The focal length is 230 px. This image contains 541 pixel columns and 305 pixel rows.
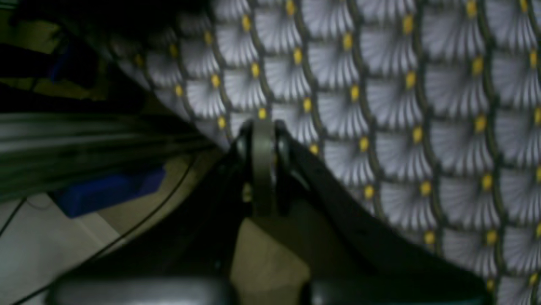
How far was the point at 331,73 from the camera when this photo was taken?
131mm

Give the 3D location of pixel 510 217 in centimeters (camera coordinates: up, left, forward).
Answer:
(-3.3, -12.2, 11.6)

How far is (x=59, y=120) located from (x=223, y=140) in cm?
21.3

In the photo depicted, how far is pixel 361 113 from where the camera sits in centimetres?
12.9

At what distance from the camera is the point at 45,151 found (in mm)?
204

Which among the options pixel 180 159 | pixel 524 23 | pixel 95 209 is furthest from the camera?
pixel 180 159

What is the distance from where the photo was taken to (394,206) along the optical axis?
12.9 cm

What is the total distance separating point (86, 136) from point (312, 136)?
0.799 ft

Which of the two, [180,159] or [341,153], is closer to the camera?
[341,153]

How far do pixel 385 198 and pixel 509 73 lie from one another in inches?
3.26

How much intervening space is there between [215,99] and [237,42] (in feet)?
0.123

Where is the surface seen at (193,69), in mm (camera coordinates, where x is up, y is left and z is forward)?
(55, 51, 153)

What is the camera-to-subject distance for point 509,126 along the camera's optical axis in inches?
4.38

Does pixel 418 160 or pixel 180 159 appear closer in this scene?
pixel 418 160

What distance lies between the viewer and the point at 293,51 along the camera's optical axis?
13.4cm

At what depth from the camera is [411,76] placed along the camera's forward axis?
120mm

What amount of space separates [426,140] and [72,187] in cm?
31.9

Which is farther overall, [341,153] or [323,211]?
[341,153]

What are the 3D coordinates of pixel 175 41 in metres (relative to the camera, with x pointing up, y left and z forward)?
(0.074, 0.064, 0.154)

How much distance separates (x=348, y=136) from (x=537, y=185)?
92 millimetres

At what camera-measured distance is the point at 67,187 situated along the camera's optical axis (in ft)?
0.788

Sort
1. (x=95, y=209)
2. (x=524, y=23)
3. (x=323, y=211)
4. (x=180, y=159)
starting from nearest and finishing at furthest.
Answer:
(x=323, y=211), (x=524, y=23), (x=95, y=209), (x=180, y=159)

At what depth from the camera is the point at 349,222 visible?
0.060m
